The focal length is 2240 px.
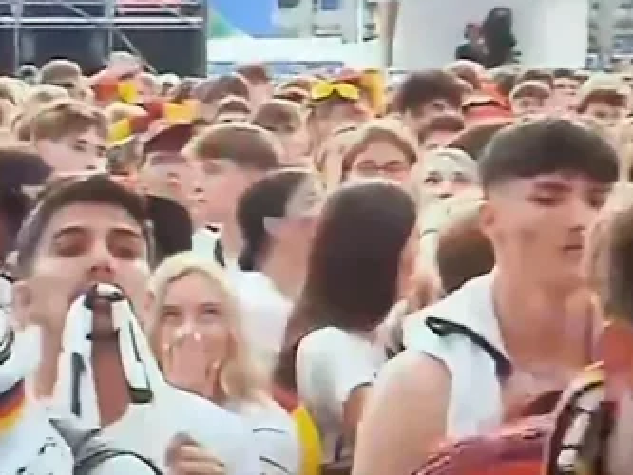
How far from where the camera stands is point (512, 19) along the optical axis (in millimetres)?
18993

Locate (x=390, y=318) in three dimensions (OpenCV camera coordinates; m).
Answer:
(0.14, 0.16, 4.32)

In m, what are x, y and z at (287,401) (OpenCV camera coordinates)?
(-0.05, 0.30, 4.10)

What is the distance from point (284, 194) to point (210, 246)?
0.22 m

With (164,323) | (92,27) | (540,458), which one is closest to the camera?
(540,458)

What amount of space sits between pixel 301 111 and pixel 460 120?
1.29m

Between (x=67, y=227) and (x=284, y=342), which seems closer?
(x=67, y=227)

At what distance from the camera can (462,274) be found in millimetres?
4060

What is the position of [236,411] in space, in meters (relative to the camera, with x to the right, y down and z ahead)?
(-0.13, 0.29, 3.73)

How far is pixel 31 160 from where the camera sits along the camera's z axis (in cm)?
595

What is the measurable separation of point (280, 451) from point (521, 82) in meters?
7.37

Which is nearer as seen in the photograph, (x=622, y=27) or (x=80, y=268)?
(x=80, y=268)

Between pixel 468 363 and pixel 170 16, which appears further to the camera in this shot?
pixel 170 16

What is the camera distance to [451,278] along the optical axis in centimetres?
408

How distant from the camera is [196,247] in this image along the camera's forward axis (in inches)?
206

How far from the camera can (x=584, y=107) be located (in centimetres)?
855

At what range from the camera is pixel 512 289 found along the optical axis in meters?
3.35

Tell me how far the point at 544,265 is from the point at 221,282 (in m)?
0.80

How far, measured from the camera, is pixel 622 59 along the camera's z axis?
2433cm

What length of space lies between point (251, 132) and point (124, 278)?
2561 millimetres

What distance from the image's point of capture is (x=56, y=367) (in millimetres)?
3404

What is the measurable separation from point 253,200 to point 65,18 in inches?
507

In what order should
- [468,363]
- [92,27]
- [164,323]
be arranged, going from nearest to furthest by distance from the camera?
[468,363]
[164,323]
[92,27]
